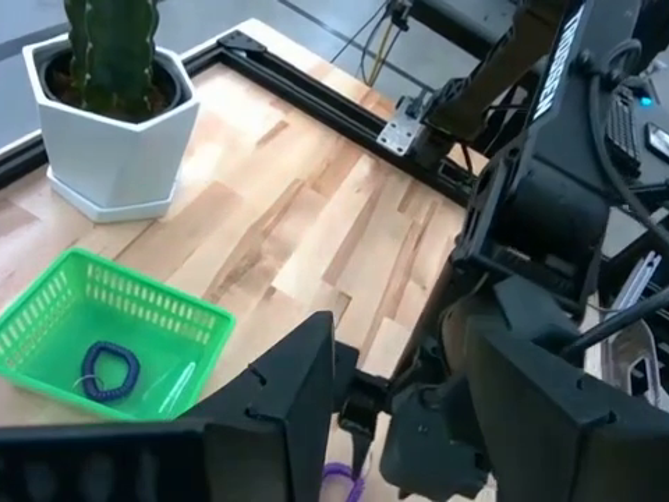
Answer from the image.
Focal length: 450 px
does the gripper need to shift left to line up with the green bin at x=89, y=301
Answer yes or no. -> Yes.
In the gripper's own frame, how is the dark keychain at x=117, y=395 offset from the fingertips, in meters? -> 0.216 meters to the left; 0.181 meters down; 0.212 meters forward.
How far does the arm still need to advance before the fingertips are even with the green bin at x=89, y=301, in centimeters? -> Approximately 27.2 centimeters.
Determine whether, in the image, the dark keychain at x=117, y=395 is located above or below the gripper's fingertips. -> Below.
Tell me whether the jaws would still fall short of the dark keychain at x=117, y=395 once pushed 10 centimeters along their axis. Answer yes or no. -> Yes.
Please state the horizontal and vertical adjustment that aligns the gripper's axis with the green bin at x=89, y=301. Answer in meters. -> 0.262 meters to the left; 0.124 meters down.
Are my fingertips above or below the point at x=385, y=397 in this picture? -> Above.
